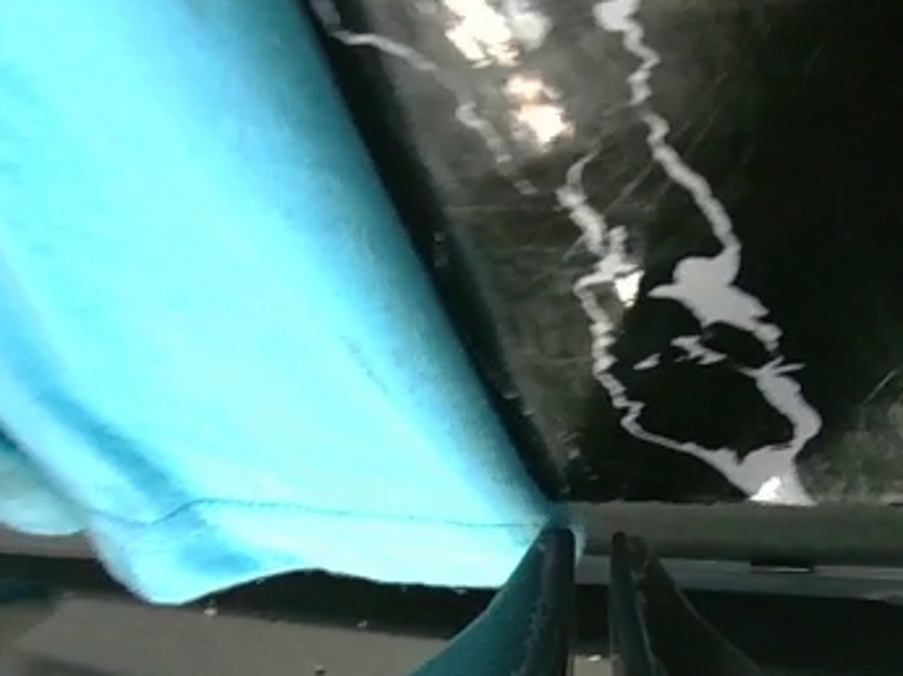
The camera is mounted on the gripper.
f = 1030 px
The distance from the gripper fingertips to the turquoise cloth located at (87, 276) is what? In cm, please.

About 7.6cm.

